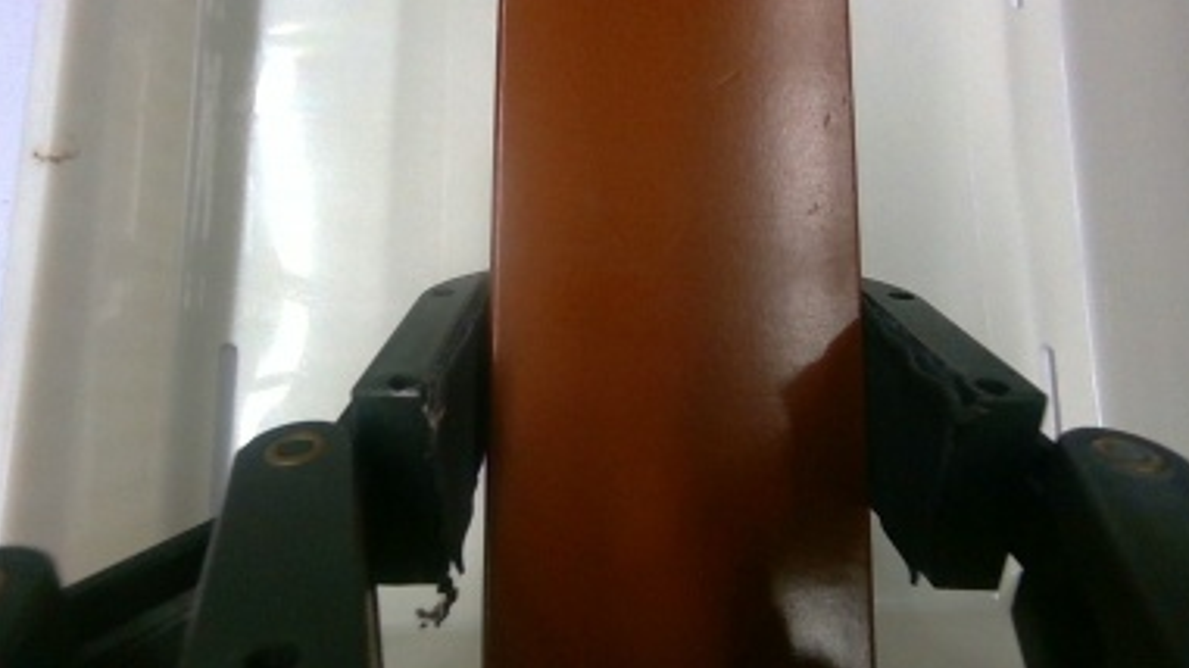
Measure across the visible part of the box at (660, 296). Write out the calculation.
Physical span ≈ 4.1 cm
Edges: (494, 296), (856, 296)
Span in the image = 856 - 494 = 362 px
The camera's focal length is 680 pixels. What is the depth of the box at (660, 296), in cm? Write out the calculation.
Depth = focal length * physical span / span in the image = 680 * 4.1 / 362 = 7.7 cm
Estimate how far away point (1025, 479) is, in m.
0.07
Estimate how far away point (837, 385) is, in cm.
7.6
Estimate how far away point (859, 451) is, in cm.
7.6
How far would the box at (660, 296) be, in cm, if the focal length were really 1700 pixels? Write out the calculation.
Depth = focal length * physical span / span in the image = 1700 * 4.1 / 362 = 19.3 cm
